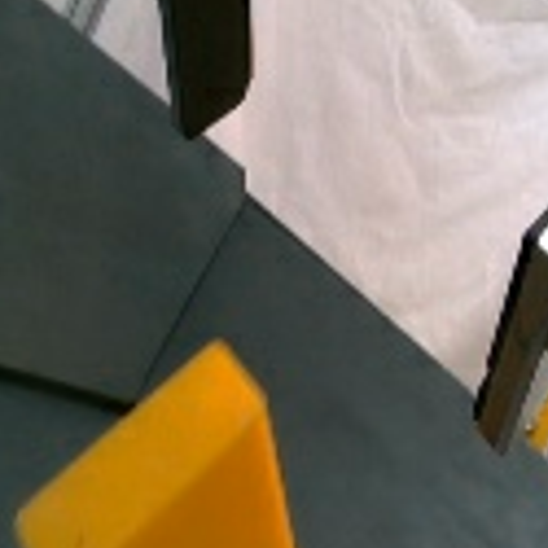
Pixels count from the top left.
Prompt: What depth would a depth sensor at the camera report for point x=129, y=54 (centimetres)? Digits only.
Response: 98.7

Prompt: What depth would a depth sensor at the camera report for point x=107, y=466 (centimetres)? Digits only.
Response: 14.4

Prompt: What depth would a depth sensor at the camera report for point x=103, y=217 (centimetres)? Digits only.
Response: 51.5

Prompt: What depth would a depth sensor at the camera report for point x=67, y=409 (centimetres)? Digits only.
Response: 45.9

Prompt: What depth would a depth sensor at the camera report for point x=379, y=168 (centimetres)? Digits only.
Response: 77.4

